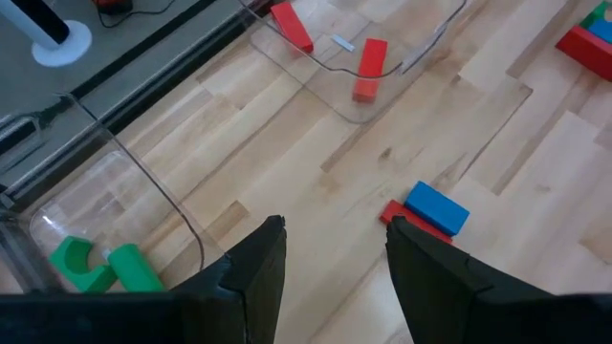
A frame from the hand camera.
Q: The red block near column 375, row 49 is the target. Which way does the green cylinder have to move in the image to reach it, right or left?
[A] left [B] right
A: B
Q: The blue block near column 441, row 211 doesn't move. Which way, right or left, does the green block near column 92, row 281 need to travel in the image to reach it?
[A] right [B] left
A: A
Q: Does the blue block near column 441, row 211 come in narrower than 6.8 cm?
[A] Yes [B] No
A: A
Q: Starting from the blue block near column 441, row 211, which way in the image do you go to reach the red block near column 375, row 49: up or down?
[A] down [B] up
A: B
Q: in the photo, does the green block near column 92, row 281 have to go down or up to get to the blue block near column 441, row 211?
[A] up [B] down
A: A
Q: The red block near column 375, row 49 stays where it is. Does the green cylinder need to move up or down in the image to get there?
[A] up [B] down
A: A
